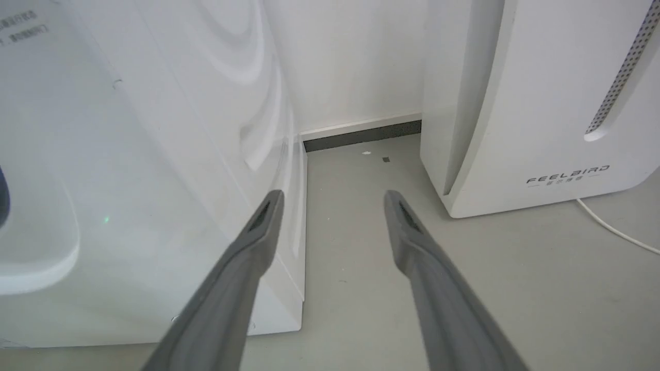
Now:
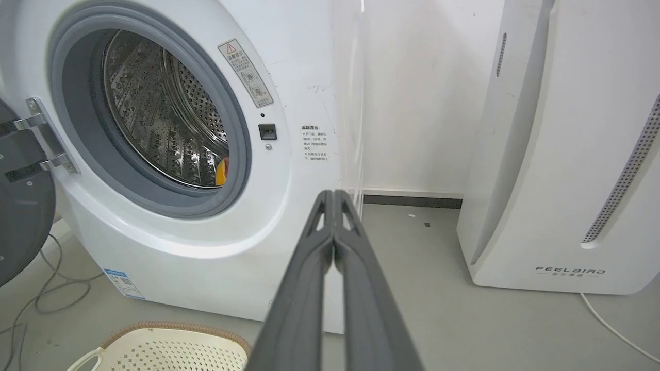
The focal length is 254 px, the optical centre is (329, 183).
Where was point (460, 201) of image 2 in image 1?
[419, 122]
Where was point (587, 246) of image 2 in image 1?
[591, 137]
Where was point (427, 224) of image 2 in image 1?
[385, 159]
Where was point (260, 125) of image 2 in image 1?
out of view
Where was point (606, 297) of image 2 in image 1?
[606, 197]
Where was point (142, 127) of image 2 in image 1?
out of view
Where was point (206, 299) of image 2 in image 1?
[94, 333]
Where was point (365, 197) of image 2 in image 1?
[306, 144]
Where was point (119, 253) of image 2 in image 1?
out of view
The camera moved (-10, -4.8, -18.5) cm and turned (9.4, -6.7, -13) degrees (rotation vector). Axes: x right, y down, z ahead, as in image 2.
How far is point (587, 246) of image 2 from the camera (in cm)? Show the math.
In image 1: (591, 137)
Lens distortion: too large to triangulate
Depth ≈ 50.2 cm
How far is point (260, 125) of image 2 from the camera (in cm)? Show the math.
In image 1: out of view, so can't triangulate
Depth ≈ 33.5 cm
